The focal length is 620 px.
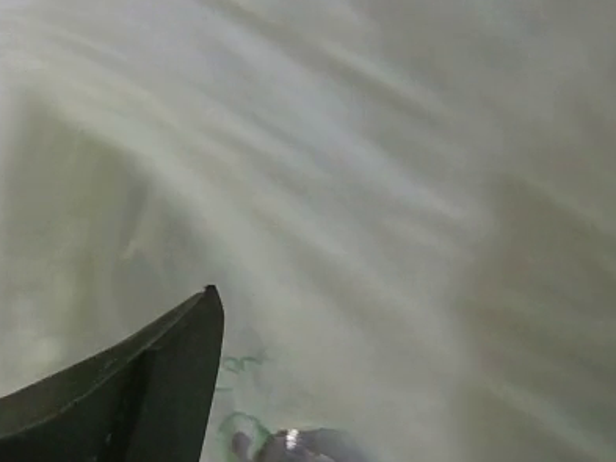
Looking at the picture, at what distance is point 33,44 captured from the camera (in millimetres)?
330

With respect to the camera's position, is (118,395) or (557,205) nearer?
(118,395)

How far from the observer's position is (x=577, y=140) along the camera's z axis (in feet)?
0.502

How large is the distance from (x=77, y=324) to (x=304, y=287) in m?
0.190

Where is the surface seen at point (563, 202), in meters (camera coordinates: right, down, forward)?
(0.069, -0.008, 0.160)

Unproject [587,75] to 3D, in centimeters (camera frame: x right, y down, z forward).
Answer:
(7.0, -3.9, 14.7)

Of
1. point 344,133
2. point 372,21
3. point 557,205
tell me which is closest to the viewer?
point 557,205

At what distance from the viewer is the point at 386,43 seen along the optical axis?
18.5cm

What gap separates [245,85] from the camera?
0.762ft

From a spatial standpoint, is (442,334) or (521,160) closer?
(521,160)

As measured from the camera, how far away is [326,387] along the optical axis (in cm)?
25.6

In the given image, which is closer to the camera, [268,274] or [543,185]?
[543,185]

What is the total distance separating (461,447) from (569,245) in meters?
0.092

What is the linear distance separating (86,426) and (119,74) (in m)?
0.230

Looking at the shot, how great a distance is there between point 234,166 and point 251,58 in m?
0.045

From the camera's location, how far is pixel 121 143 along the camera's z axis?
0.982 feet

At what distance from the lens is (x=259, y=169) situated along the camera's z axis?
24.1 cm

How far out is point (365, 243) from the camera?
214mm

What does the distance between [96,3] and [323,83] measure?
13.4 cm

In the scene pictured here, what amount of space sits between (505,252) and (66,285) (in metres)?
0.283

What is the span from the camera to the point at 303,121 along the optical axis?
218 millimetres

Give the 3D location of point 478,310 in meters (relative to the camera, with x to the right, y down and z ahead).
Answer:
(0.054, 0.025, 0.190)

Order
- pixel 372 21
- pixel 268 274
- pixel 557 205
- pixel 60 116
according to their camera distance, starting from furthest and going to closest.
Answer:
pixel 60 116 → pixel 268 274 → pixel 372 21 → pixel 557 205
